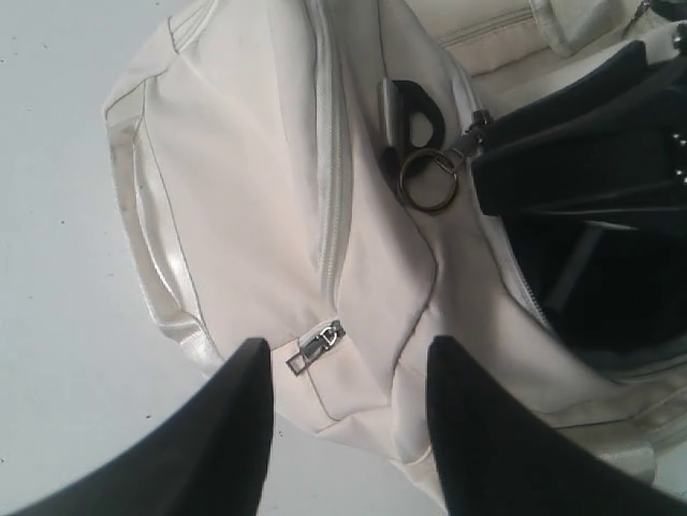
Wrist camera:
- What is the depth separation between point [155, 434] and point [307, 434], the farther of the two? In mm, please.
- 258 millimetres
- Determine the distance from point [361, 492] to point [507, 385]. In mm, please.
- 165 millimetres
- How far back from the lens is point [281, 85]? In mm, please.
- 220 millimetres
- Determine the distance from point [196, 201] to point [15, 272]. In mm, please.
- 152 millimetres
- Please tell me the depth of point [15, 272] as seen from the camera. In mm, please.
- 370 millimetres
- Point [361, 492] nearer to the lens than point [507, 385]?
- no
